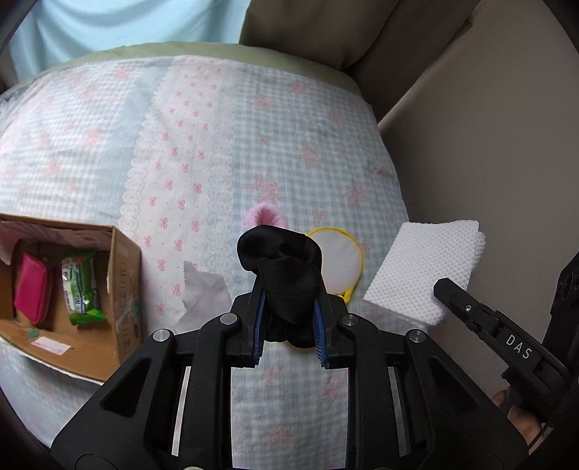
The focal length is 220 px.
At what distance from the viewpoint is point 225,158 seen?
34.7cm

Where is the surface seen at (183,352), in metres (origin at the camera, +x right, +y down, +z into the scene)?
(-0.039, 0.047, 0.064)

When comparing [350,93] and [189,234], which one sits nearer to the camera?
[189,234]

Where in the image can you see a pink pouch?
[32,289]

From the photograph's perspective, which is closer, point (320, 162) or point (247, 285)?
point (247, 285)

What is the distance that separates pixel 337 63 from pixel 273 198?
53.6 cm

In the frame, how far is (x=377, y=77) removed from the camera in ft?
1.89

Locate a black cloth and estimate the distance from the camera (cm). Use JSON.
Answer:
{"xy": [286, 268], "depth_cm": 10.5}

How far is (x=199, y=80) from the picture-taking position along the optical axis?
38.2cm

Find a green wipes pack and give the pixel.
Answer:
(81, 289)

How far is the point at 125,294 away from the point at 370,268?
1.191 feet

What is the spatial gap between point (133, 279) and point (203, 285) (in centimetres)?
9.6

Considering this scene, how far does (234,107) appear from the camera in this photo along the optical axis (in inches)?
15.22

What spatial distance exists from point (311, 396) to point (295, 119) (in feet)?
1.63

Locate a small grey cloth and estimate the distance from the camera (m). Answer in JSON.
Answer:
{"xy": [202, 293], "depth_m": 0.267}

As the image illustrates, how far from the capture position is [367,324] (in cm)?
7.5

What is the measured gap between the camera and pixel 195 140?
1.111 feet

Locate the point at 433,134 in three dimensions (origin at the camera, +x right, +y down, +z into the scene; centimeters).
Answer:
(41.7, -25.7, 51.7)

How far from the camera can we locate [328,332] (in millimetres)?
75

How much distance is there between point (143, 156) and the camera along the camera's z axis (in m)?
0.30

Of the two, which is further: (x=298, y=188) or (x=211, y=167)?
(x=298, y=188)

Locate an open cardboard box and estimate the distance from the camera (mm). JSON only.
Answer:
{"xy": [122, 289], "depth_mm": 181}
